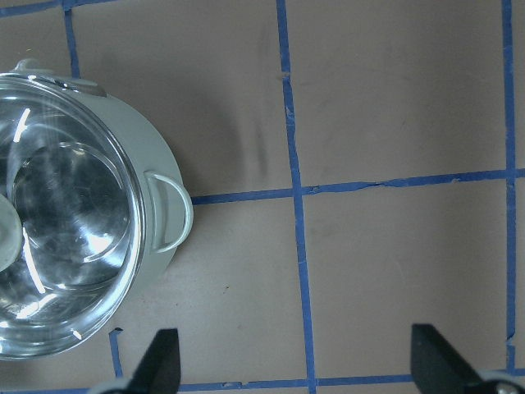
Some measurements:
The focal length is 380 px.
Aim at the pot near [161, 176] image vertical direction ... up
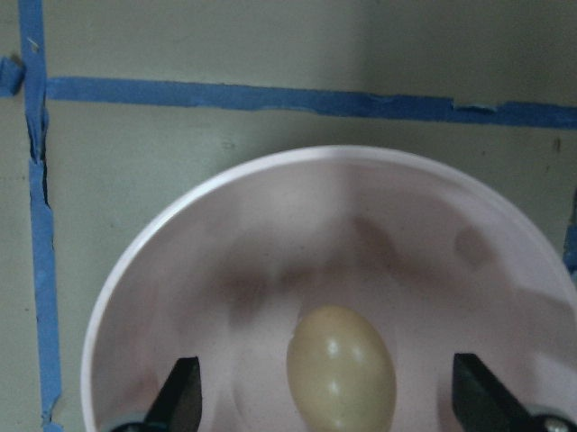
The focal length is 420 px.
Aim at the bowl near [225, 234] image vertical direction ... up
